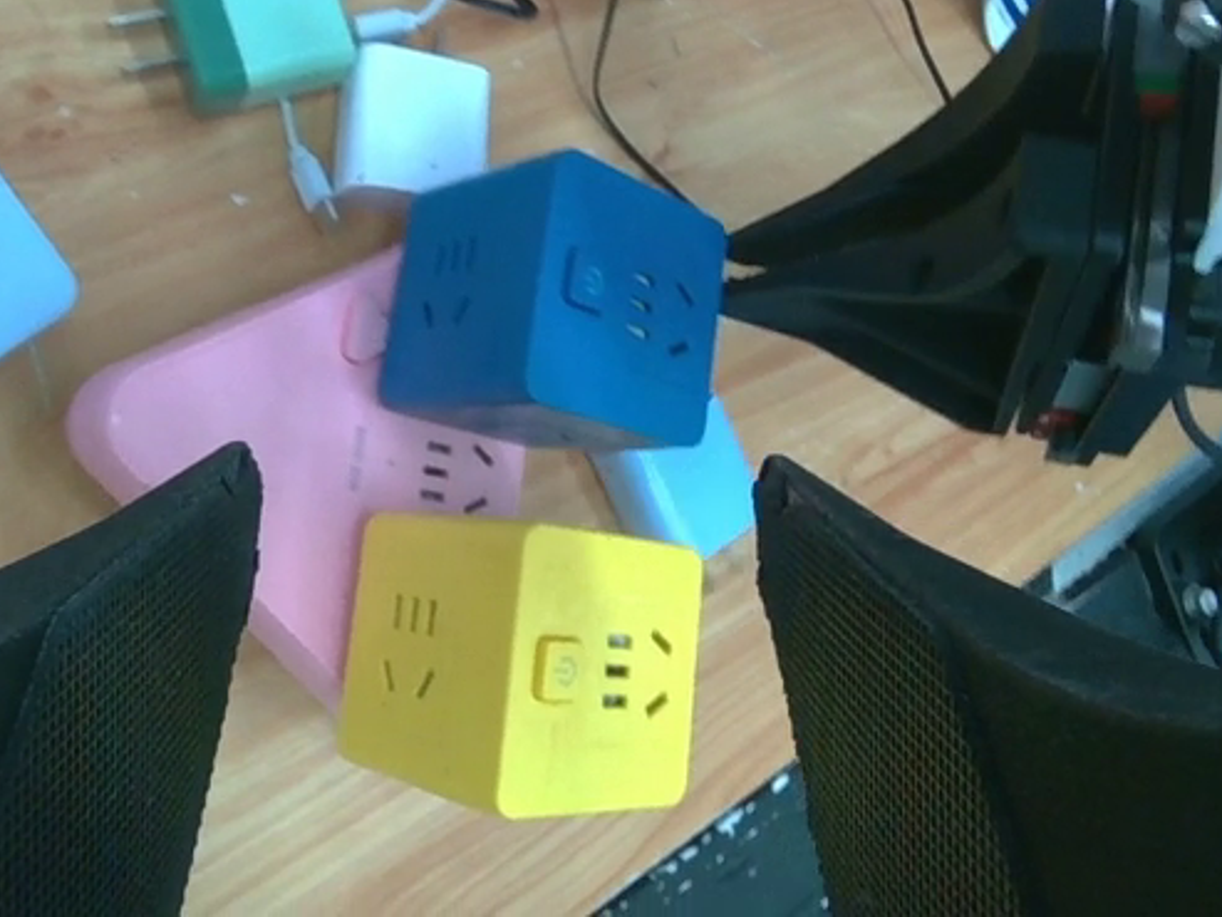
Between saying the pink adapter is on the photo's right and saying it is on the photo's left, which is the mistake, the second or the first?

the first

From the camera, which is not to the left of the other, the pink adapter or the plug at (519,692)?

the plug

